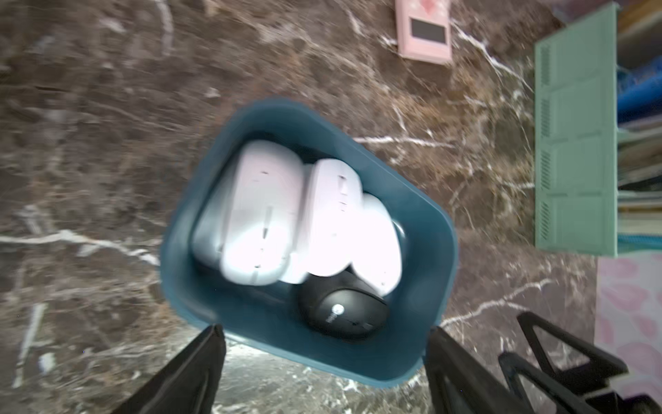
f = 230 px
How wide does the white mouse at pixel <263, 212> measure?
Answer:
It's about 5.0 centimeters across.
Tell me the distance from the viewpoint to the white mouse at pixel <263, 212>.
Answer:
Its depth is about 17.1 centimeters.
